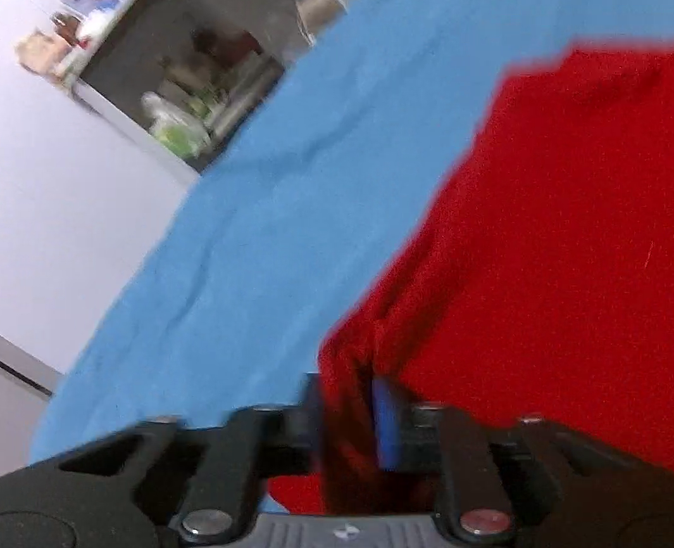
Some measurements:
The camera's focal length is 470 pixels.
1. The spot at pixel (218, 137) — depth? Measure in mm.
1076 mm
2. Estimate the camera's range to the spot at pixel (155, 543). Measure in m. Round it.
0.05 m
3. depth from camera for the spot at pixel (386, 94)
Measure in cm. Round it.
35 cm
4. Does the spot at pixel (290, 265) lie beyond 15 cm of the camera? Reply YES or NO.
YES
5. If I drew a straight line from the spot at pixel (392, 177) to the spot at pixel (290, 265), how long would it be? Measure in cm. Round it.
8 cm
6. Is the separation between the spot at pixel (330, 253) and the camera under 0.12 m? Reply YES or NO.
NO
